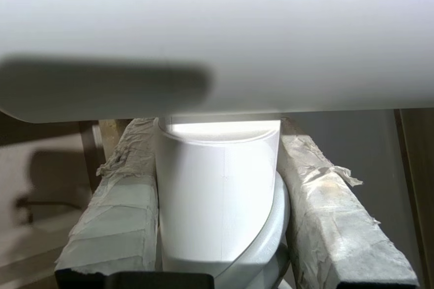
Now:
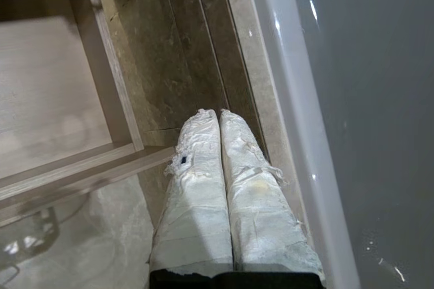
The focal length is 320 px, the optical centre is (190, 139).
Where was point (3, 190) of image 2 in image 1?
[9, 282]
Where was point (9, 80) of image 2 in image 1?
[24, 186]
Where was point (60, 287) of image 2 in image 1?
out of view
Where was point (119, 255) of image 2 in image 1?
out of view
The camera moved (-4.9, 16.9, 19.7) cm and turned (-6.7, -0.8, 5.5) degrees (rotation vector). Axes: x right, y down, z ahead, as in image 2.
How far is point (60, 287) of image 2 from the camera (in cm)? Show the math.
In image 1: out of view, so can't triangulate
Depth by eye ≈ 84.2 cm
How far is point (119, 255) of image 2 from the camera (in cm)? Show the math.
In image 1: out of view, so can't triangulate
Depth by eye ≈ 93.3 cm
